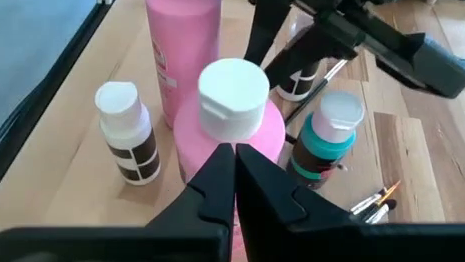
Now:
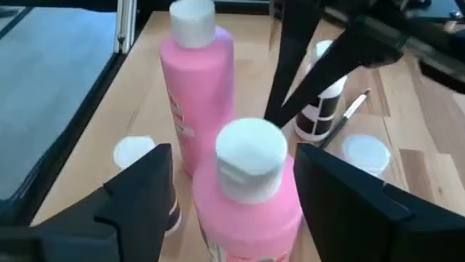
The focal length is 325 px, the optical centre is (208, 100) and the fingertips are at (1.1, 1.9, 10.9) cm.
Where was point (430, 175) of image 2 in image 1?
[399, 137]
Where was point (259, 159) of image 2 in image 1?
[242, 97]
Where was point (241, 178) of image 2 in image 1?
[223, 114]
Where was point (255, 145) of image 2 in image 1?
[239, 83]
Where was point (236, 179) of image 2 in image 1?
[218, 115]
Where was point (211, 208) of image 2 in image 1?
[191, 145]
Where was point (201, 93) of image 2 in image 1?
[186, 40]
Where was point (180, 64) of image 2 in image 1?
[166, 9]
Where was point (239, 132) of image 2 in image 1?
[223, 69]
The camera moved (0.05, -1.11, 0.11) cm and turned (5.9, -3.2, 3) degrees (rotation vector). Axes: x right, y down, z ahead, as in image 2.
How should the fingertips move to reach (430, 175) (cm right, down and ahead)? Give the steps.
In image 1: (399, 137)
Lens distortion: small
Corrected for the turn = (399, 137) rotated by (-5.9, 3.2, -3) degrees = (430, 162)
Shift in y = 162 − 175 = -13 px
Pixels from centre = 162 − 100 = 62 px
Depth = (focal length × move down − pixels from centre × move ahead) ÷ shift = (325 × (-1.11) − 62 × 0.11) ÷ (-13) = (-360.75 − 6.82) ÷ (-13) = -367.57 ÷ (-13) = 28.3 cm
Right of the camera ≈ 19.6 cm
Down from the camera ≈ 6.6 cm
Offset = (right, down, depth) − fingertips = (19.6, 6.6, 28.3) − (1.1, 1.9, 10.9) = (18.5, 4.7, 17.4) cm
Would the fingertips close on that exact spot? no
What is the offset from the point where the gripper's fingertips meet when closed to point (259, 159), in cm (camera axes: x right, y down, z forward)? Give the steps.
In image 1: (242, 97)
Lens distortion: small
Corrected for the turn = (242, 97) rotated by (-5.9, 3.2, -3) degrees = (261, 128)
Shift in y = 128 − 159 = -31 px
Pixels from centre = 128 − 100 = 28 px
Depth = (focal length × move down − pixels from centre × move ahead) ÷ shift = (325 × (-1.11) − 28 × 0.11) ÷ (-31) = (-360.75 − 3.08) ÷ (-31) = -363.83 ÷ (-31) = 11.7 cm
Right of the camera = (x − centre x) × depth ÷ focal length = (259 − 208) × 11.7 ÷ 325 = 1.8 cm
Down from the camera = (y − centre y) × depth ÷ focal length = (159 − 100) × 11.7 ÷ 325 = 2.1 cm
Offset = (right, down, depth) − fingertips = (1.8, 2.1, 11.7) − (1.1, 1.9, 10.9) = (0.7, 0.2, 0.8) cm
Would the fingertips close on that exact spot? maybe
